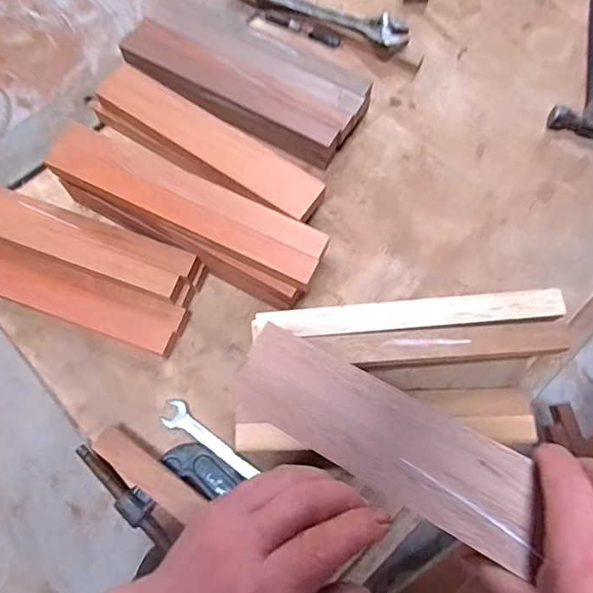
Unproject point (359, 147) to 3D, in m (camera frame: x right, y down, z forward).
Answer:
(0.087, -0.207, 0.705)

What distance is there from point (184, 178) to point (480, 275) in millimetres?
380

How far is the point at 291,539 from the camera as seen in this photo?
0.824 ft

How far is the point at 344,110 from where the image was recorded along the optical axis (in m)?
0.665

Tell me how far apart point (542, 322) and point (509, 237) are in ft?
0.553

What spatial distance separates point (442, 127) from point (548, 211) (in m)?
0.183

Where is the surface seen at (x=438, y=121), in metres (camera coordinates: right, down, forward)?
(0.201, -0.247, 0.722)

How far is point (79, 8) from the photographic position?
5.604ft

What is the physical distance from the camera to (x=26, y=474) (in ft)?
4.036

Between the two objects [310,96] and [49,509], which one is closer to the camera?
[310,96]

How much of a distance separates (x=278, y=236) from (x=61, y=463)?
101.2cm

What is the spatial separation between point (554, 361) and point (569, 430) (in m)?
0.510

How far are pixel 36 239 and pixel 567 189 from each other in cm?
68.2

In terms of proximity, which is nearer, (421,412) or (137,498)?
(421,412)

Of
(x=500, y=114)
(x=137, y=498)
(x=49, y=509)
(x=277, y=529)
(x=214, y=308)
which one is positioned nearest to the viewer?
(x=277, y=529)

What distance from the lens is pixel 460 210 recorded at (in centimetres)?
67.8

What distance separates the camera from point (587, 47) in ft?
2.436

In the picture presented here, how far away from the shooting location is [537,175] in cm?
69.3

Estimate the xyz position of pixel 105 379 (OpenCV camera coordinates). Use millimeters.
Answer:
(-226, 98, 598)

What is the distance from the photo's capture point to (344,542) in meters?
0.252

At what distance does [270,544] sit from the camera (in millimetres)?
250

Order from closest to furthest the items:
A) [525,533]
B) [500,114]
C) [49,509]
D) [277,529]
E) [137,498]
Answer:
[277,529] → [525,533] → [137,498] → [500,114] → [49,509]

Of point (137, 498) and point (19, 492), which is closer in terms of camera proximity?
point (137, 498)
